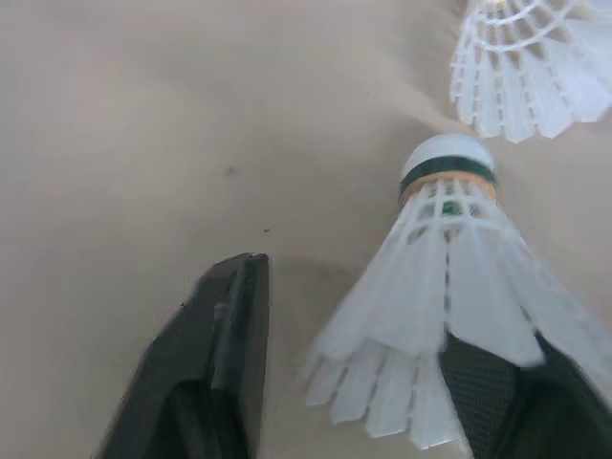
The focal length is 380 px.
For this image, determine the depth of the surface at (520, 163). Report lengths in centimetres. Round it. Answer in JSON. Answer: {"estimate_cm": 12}
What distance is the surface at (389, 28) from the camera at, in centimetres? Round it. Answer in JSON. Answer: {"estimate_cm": 14}
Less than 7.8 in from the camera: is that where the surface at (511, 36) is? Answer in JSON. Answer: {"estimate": true}
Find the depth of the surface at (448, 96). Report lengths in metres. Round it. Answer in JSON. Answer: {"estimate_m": 0.13}
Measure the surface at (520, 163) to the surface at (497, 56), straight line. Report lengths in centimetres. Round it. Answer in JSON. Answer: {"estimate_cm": 4}
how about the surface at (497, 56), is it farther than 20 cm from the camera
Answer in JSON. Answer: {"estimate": false}
